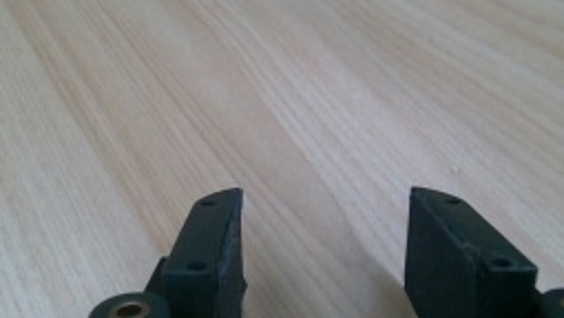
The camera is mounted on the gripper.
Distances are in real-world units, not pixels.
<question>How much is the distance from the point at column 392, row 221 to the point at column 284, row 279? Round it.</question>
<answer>About 3 cm.</answer>
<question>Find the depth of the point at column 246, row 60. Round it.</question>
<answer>I'd say 16 cm.</answer>
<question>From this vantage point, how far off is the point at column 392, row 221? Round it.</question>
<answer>The camera is 12 cm from the point at column 392, row 221.</answer>
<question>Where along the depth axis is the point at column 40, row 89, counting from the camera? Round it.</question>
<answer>It's 15 cm away.</answer>
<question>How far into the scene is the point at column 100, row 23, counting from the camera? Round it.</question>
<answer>About 17 cm from the camera.</answer>
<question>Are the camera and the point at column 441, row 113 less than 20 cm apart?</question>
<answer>yes</answer>
